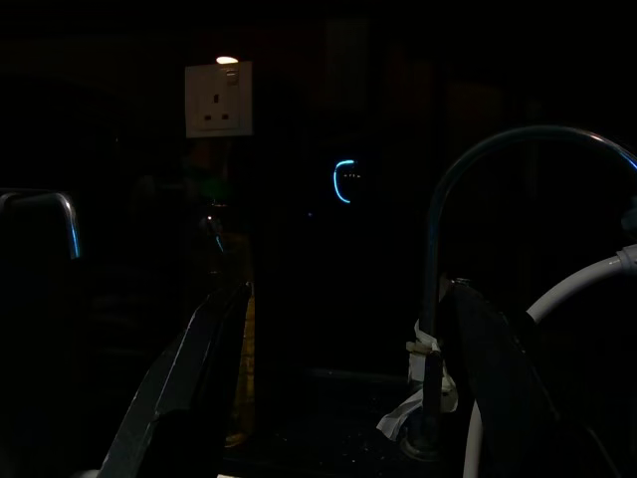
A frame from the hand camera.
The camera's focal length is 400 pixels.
Question: Relative to the camera, is the point at x=491, y=136 nearer than the point at x=209, y=123?
1: Yes 2: No
Answer: 1: Yes

Question: camera to the wall socket seen at x=219, y=100 distance pls
1: 226 mm 2: 449 mm
Answer: 2: 449 mm

Question: what is distance of the tap seen at x=461, y=164 to the camera
1: 188 mm 2: 327 mm
Answer: 2: 327 mm

Question: Determine the distance from the tap seen at x=461, y=164 to the wall socket seen at x=219, y=100.
1: 437 mm 2: 276 mm
Answer: 2: 276 mm

